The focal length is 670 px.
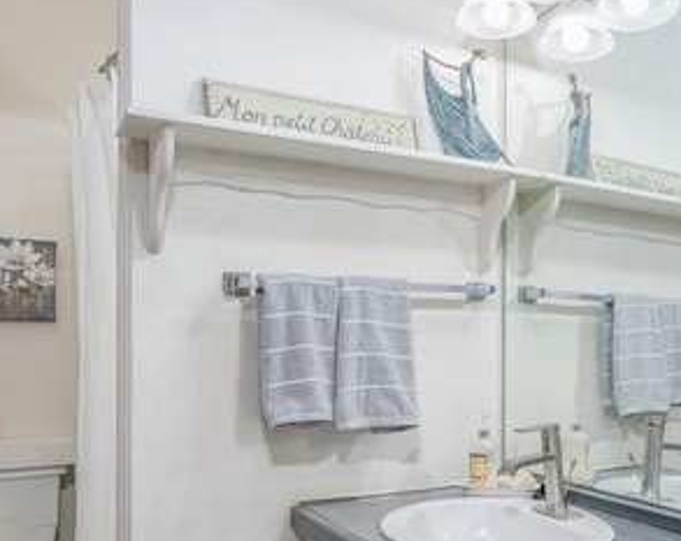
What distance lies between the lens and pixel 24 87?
2750 millimetres

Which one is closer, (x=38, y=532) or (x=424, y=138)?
(x=424, y=138)

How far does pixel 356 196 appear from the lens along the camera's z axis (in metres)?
1.66

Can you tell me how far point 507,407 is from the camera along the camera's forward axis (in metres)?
1.78

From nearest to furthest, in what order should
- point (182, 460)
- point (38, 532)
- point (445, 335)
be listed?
1. point (182, 460)
2. point (445, 335)
3. point (38, 532)

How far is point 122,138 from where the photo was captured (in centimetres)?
146

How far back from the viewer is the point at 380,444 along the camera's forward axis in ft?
5.31

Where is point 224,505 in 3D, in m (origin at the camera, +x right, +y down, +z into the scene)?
(-0.26, 0.53, 1.45)

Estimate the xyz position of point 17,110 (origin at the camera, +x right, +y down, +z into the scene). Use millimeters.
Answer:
(-1253, -600, 2726)

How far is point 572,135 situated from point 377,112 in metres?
0.52

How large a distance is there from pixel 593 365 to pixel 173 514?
1.06 meters

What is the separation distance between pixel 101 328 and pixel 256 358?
687 mm

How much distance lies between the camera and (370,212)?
1.67 m

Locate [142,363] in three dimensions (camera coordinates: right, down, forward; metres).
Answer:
(-0.42, 0.21, 1.41)

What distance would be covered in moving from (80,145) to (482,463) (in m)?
1.51

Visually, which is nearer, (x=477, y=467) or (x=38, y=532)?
(x=477, y=467)

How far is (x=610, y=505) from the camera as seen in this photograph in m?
1.45

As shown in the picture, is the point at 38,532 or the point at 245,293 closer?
the point at 245,293

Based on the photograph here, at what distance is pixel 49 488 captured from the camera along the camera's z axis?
7.67 ft

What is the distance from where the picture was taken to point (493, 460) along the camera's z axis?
1.72m

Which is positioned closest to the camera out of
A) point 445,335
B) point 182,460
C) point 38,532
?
point 182,460

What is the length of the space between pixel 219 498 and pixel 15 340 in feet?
5.02

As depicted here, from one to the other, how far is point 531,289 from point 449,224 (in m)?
0.28
